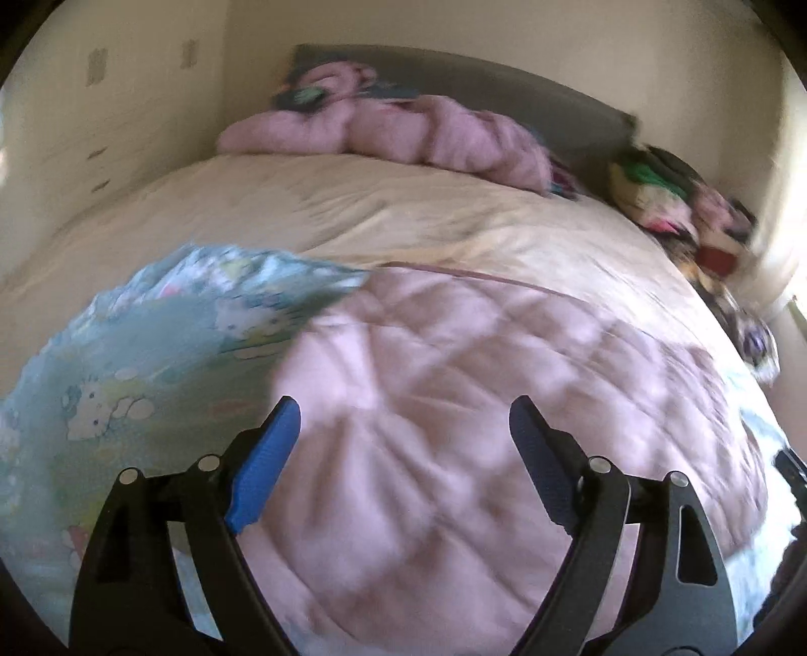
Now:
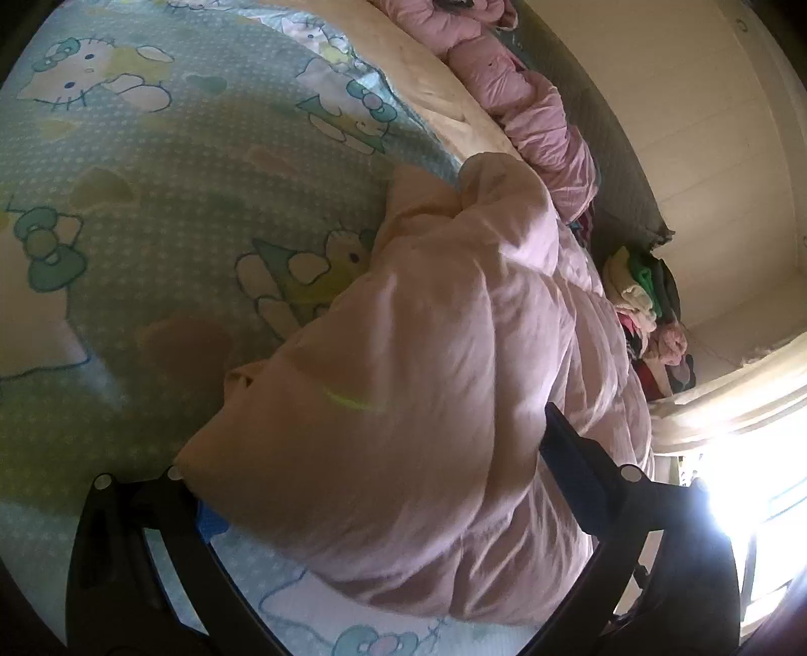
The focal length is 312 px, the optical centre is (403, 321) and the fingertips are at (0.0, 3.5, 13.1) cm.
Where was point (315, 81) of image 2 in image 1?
[225, 316]
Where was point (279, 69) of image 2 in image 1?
[200, 328]
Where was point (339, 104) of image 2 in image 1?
[247, 325]
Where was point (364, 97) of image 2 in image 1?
[262, 301]
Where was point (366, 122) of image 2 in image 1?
[274, 318]
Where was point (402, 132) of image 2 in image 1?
[303, 304]
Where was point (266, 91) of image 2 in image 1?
[199, 356]
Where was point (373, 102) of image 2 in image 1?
[270, 299]
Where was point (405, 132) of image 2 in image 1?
[305, 302]
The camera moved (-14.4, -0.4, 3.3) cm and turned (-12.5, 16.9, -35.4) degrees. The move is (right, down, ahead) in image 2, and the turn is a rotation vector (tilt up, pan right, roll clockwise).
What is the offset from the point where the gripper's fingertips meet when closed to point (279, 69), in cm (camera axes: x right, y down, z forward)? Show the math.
Same point in image 1: (200, 328)
Lens distortion: too large to triangulate
Depth by eye ~ 16.7 cm
Right of the camera ~ -9.6 cm
Down from the camera ~ -19.5 cm
Offset = (right, down, depth) - fingertips = (-9.6, -19.5, 16.7) - (0.0, 3.5, 13.1) = (-9.6, -23.0, 3.6) cm
Between the fingers? no
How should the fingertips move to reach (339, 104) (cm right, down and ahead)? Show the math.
Same point in image 1: (247, 325)
Lens distortion: noticeable, but triangulation still works here
Corrected for the turn = (247, 325) rotated by (12.5, -16.9, 35.4) degrees = (159, 100)
Parallax in x = 159 - 339 = -180 px
Pixels from centre = 159 - 403 = -244 px
Depth = (focal length * move right - pixels from centre * move ahead) / parallax = (312 * (-14.4) - (-244) * 3.3) / (-180) = (-4492.8 - (-805.2)) / (-180) = -3687.6 / (-180) = 20.5 cm
Right of the camera ~ -5.2 cm
Down from the camera ~ -17.7 cm
Offset = (right, down, depth) - fingertips = (-5.2, -17.7, 20.5) - (0.0, 3.5, 13.1) = (-5.2, -21.2, 7.4) cm
Between the fingers? no
